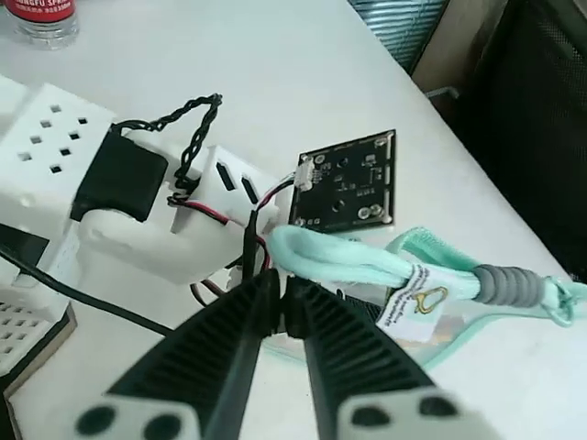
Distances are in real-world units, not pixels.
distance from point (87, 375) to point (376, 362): 27.5 centimetres
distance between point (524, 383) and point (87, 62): 53.6 centimetres
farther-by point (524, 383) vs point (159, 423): 33.6 centimetres
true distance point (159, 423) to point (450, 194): 47.1 centimetres
